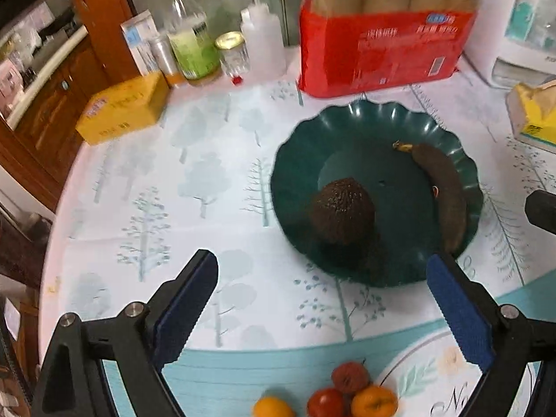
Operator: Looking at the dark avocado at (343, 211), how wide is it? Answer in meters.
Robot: 0.060 meters.
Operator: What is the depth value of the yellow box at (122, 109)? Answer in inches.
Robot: 14.0 inches.
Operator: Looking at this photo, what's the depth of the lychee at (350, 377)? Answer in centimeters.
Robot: 17.9 centimeters.
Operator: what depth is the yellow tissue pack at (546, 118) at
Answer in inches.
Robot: 11.8 inches.
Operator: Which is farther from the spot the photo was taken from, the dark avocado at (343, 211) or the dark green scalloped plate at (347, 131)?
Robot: The dark green scalloped plate.
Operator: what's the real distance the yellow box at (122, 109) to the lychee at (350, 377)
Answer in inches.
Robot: 19.0 inches.
